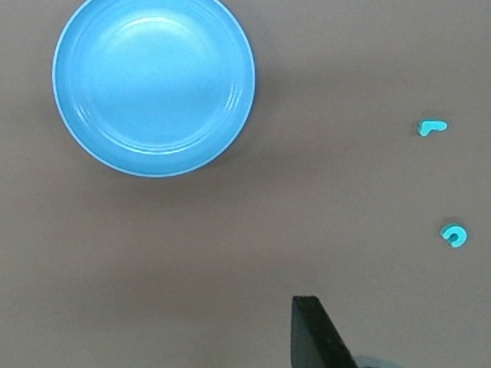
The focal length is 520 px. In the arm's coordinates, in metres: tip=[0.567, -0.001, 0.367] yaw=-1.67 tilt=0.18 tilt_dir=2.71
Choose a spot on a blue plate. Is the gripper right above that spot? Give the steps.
Blue plate: pixel (152, 59)
Where the gripper would land: (184, 79)
Offset right in the picture: about -0.031 m
Offset up in the picture: about 0.020 m
Picture right, in the arm's axes = (cos(yaw), sin(yaw)) = (cos(-1.67), sin(-1.67)) = (-0.099, -0.995)
Picture up, in the arm's axes = (-sin(yaw), cos(yaw)) = (0.995, -0.099)
Move = offset right * picture right + offset up * picture up = -0.031 * (-0.099, -0.995) + 0.020 * (0.995, -0.099) = (0.023, 0.029) m
Goal = tip + move = (0.567, -0.001) + (0.023, 0.029) = (0.590, 0.028) m
Distance to move = sqrt(0.023^2 + 0.029^2) = 0.037 m
Lined up (within 0.02 m)? 0.037 >= 0.02, so no
